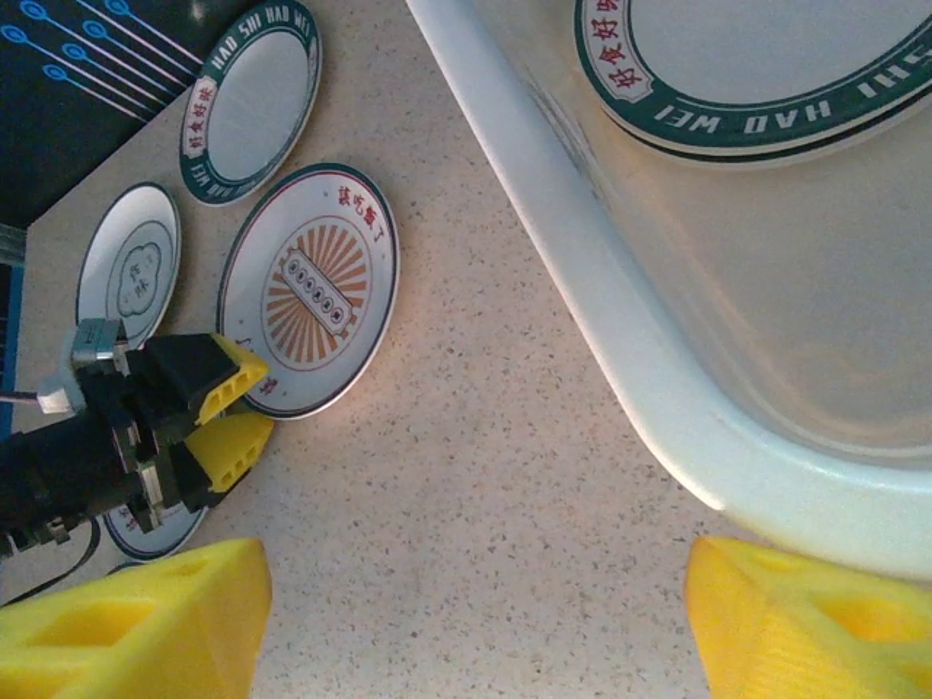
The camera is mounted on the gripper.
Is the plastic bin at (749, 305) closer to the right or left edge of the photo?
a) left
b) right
b
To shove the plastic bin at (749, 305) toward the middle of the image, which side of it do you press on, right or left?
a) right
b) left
a
